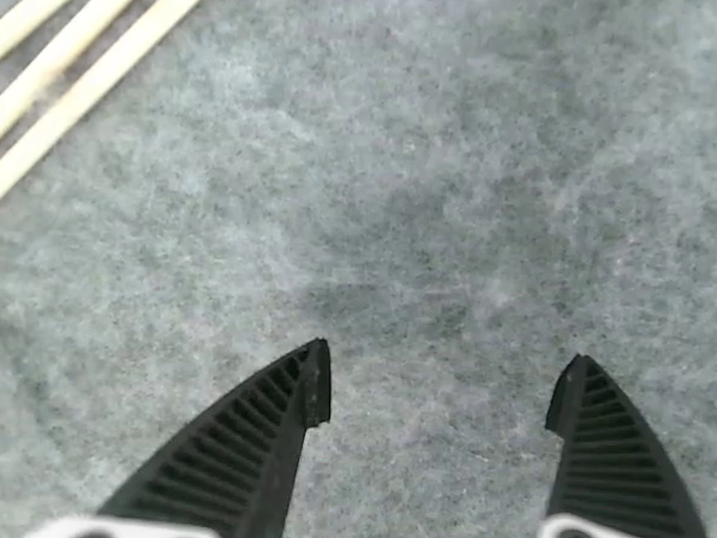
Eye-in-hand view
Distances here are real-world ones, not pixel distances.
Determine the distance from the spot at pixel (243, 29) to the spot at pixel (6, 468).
Taking depth into account, the spot at pixel (243, 29) and the spot at pixel (6, 468) are 12.7 cm apart.

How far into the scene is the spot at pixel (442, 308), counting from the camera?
Relative to the camera, the spot at pixel (442, 308) sits at a depth of 13.3 cm.

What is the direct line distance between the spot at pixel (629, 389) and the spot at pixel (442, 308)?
Measured in 3D, the distance from the spot at pixel (629, 389) to the spot at pixel (442, 308) is 5.0 cm.

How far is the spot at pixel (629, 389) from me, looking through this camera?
The estimated depth of the spot at pixel (629, 389) from the camera is 13.2 cm.

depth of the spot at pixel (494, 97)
The z-distance from the camera to the spot at pixel (494, 97) is 12.7 cm.

